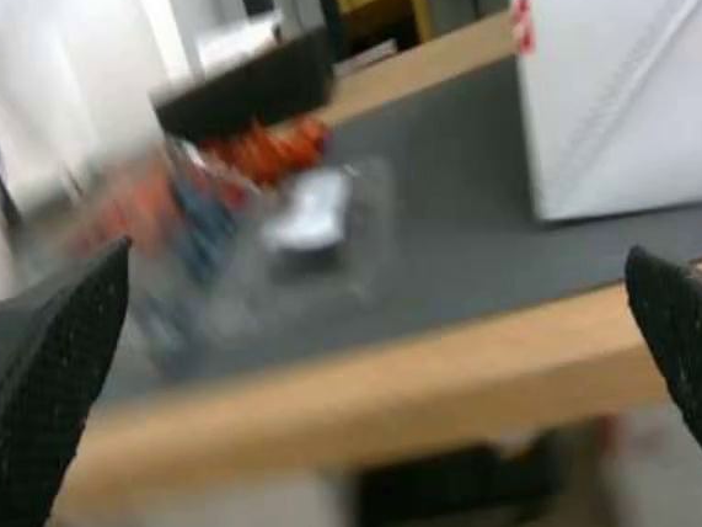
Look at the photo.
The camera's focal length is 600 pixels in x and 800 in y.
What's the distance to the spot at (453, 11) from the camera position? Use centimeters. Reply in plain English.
The spot at (453, 11) sits 280.5 cm from the camera.
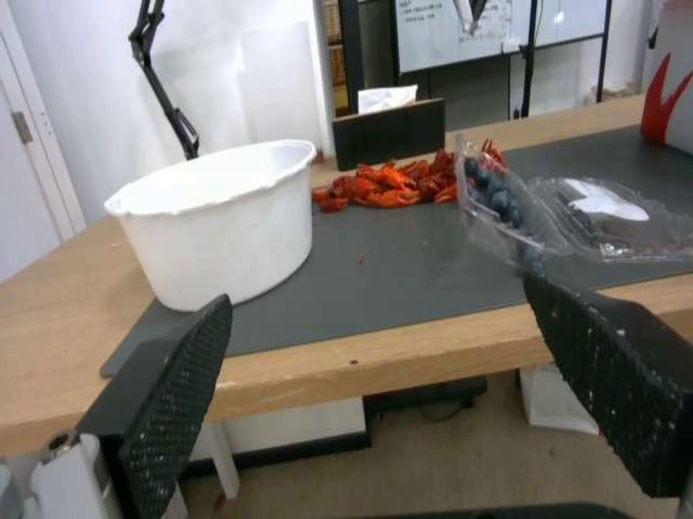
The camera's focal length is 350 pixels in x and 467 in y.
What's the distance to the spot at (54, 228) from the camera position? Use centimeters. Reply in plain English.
The spot at (54, 228) sits 75.5 cm from the camera.
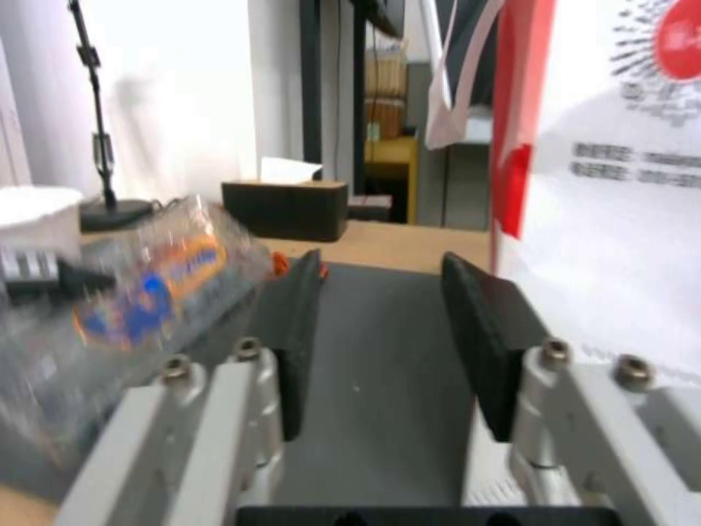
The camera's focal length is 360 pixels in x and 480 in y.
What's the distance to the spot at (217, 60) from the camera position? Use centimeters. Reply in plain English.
The spot at (217, 60) sits 83.4 cm from the camera.
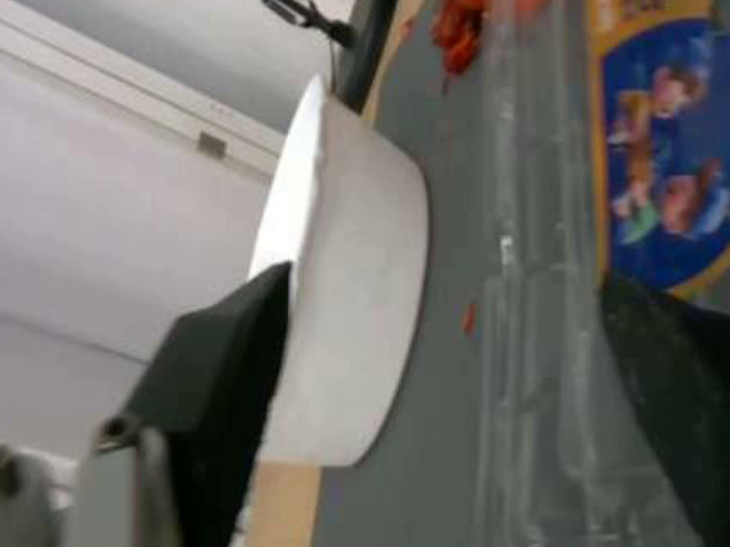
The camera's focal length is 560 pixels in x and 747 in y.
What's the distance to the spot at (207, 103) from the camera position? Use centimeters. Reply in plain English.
The spot at (207, 103) sits 95.1 cm from the camera.
